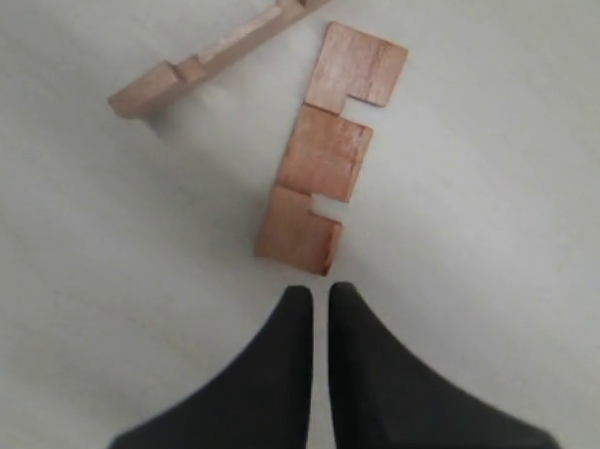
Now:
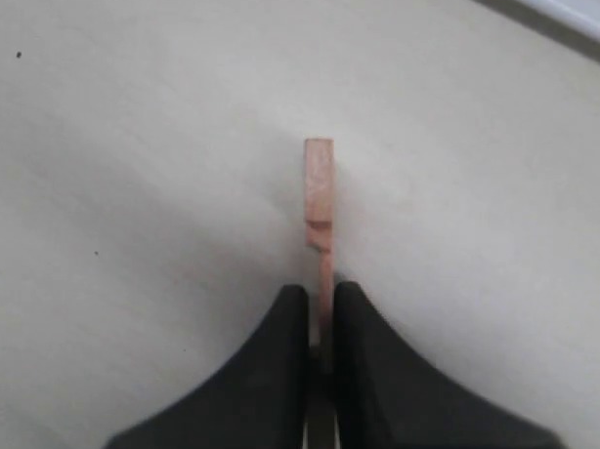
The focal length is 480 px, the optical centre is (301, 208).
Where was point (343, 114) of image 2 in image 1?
out of view
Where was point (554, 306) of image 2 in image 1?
[446, 91]
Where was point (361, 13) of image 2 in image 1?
out of view
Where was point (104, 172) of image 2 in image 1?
out of view
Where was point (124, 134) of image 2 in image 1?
out of view
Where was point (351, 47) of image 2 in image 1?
out of view
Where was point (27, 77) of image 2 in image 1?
out of view
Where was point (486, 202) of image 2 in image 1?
out of view
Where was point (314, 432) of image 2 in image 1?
moved
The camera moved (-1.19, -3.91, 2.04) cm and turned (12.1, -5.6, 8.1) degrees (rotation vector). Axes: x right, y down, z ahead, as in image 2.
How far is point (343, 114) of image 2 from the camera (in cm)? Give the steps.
Same point in image 1: out of view, so can't triangulate
Depth by eye ≈ 13.5 cm
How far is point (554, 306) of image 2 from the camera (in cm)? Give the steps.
Same point in image 1: (446, 91)
Lens distortion: small
With the camera's turn undone = (446, 91) rotated by (-12.1, 5.6, -8.1) degrees = (482, 170)
Shift in y = 170 − 306 = -136 px
Pixels from centre = 170 − 208 = -38 px
Depth = (focal length × move down − pixels from centre × move ahead) / shift = (480 × (-3.91) − (-38) × 2.04) / (-136) = (-1876.8 − (-77.52)) / (-136) = -1799.28 / (-136) = 13.2 cm
